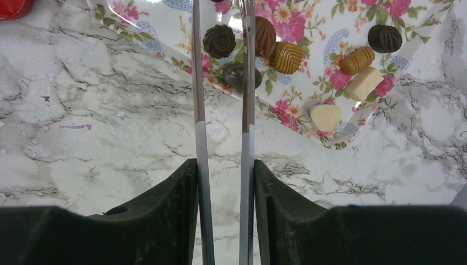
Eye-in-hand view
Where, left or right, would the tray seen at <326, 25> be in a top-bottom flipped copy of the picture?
Right

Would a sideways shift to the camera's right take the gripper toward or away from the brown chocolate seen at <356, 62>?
Toward

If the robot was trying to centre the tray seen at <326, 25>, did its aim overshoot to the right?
No

